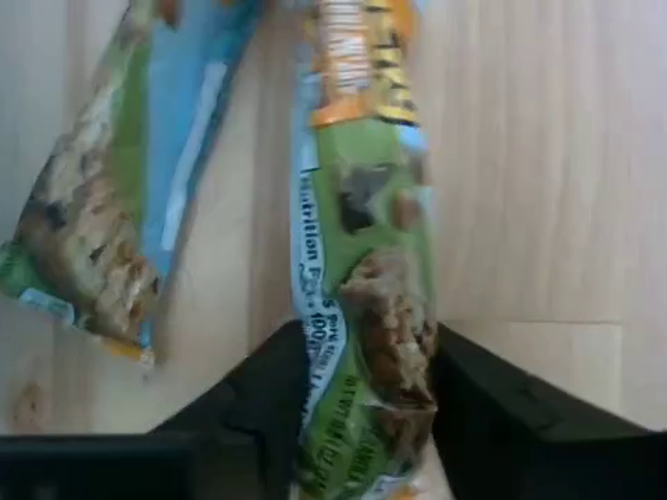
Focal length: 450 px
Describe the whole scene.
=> Two snack bars in green and blue wrappers lie on a light wooden surface. One is at the left, and the other runs down the middle between two black gripper fingers at the bottom of the view. The picture is somewhat blurry.
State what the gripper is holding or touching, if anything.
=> The gripper's black fingers are on either side of a wrapped snack bar in a mostly green wrapper, and appear to be gripping it.
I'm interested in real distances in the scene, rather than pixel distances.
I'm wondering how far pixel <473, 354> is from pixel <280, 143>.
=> Best guess: 62 millimetres.
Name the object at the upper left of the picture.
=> A wrapped snack bar
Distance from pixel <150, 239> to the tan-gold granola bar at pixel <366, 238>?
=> Just about 51 millimetres.
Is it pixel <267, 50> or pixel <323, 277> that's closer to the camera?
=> Pixel <323, 277> is closer.
